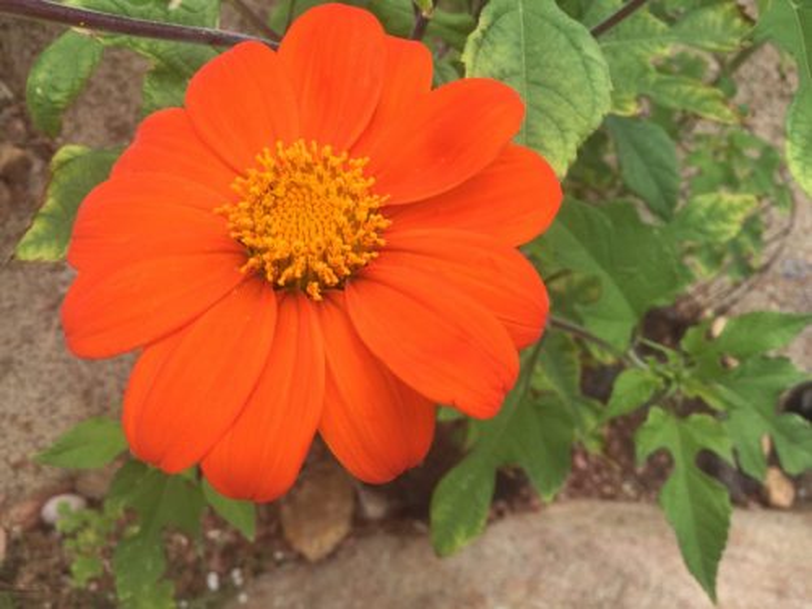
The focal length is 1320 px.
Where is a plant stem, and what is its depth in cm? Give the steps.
Position in the image: (595, 340)
Edges: (549, 317), (647, 366)
Size in pixels = sqrt((647 - 549)^2 + (366 - 317)^2) = 110 px
Real size ≈ 2.2 cm
Depth = focal length * real size / size in pixels = 1320 * 2.2 / 110 = 26.4 cm
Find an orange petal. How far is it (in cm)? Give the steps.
Position in the image: (275, 413)
Edges: (242, 497), (314, 307)
Size in pixels = sqrt((314 - 242)^2 + (497 - 307)^2) = 203 px
Real size ≈ 3.0 cm
Depth = focal length * real size / size in pixels = 1320 * 3.0 / 203 = 19.5 cm
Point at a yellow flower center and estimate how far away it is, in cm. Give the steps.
Position in the image: (306, 216)
Edges: (233, 185), (379, 247)
Size in pixels = sqrt((379 - 233)^2 + (247 - 185)^2) = 159 px
Real size ≈ 2.5 cm
Depth = focal length * real size / size in pixels = 1320 * 2.5 / 159 = 20.8 cm
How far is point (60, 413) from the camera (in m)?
0.320
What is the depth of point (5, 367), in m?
0.312
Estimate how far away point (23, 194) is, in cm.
30.4
